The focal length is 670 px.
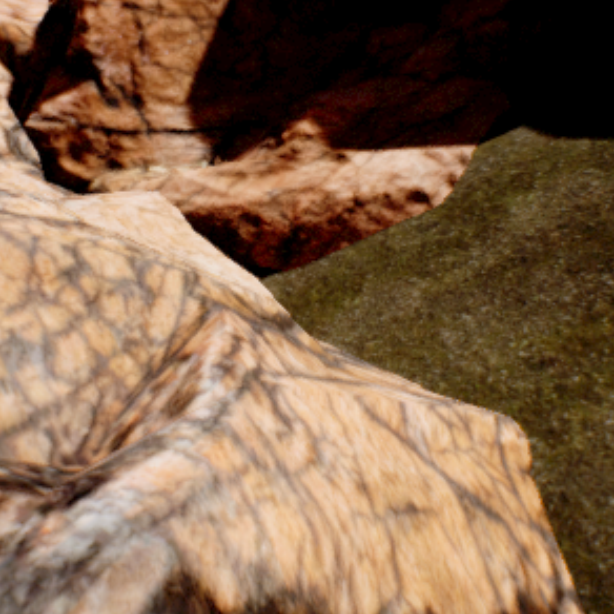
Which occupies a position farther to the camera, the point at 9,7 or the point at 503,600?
the point at 9,7

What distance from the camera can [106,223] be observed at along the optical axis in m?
10.4

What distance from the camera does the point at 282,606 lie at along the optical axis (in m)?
3.91

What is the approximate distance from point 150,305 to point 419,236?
6652 mm

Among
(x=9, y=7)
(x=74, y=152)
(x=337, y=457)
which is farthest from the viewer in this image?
(x=9, y=7)

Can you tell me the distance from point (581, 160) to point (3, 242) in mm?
9254

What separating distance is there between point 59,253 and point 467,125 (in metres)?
9.40

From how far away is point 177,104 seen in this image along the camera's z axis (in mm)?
14199

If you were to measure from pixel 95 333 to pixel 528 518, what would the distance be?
516cm

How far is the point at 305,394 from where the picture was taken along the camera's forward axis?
5.60m

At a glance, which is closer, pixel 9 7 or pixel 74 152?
pixel 74 152

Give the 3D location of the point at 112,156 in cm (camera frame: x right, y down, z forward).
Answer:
(-411, -320, 1352)

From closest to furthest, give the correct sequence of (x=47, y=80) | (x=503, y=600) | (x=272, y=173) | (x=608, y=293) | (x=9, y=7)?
(x=503, y=600) < (x=608, y=293) < (x=272, y=173) < (x=47, y=80) < (x=9, y=7)

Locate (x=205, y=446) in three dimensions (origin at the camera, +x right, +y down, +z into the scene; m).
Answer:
(-0.63, 0.80, 4.18)

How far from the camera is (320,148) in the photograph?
42.0ft

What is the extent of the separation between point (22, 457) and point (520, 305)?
24.7ft

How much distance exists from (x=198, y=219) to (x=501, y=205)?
207 inches

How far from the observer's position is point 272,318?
707 cm

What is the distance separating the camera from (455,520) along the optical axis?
6.14 metres

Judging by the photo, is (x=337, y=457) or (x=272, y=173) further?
(x=272, y=173)

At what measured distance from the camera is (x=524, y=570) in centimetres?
697

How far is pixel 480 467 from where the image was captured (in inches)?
296

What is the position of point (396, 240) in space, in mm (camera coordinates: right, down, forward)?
(1465, -1200, 11489)
